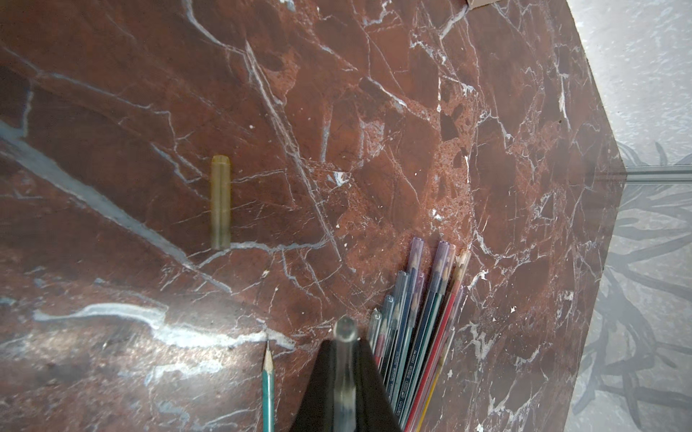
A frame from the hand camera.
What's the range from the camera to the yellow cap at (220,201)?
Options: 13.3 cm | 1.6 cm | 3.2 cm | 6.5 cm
13.3 cm
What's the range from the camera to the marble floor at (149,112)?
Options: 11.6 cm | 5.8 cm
11.6 cm
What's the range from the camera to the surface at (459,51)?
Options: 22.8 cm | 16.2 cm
22.8 cm
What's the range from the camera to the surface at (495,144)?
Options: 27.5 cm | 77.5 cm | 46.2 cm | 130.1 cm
27.5 cm
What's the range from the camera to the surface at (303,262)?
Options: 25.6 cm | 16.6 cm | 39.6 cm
16.6 cm
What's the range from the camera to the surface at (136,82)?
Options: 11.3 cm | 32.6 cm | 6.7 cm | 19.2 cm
11.3 cm
